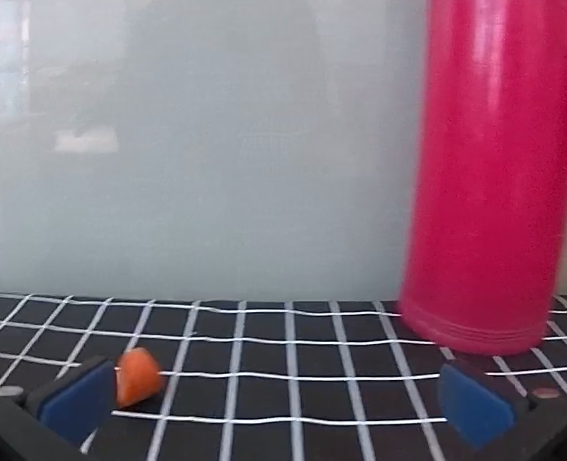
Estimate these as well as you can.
Guess how far the spot at pixel (368, 160) is from the lens. 43.1cm
Guess how far the spot at pixel (558, 15) is from the lens. 28.6cm
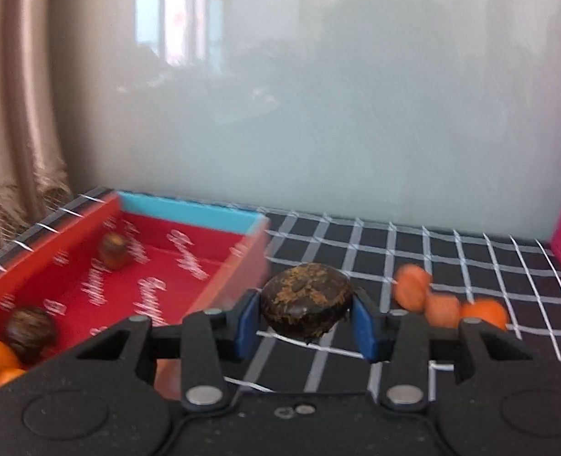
Guess how far the spot at pixel (484, 306) is from the lens. 20.8cm
Guess how far the spot at pixel (60, 257) is from the lens. 25.7cm
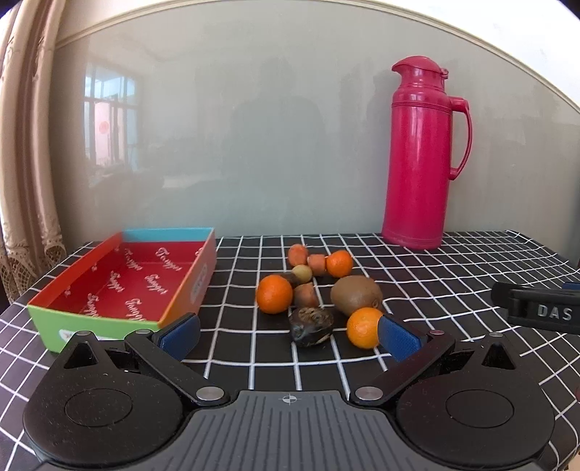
Guess how far the spot at pixel (282, 92) is from the lens. 48.0cm
Guess how far the spot at pixel (205, 369) is from the lens. 21.3cm
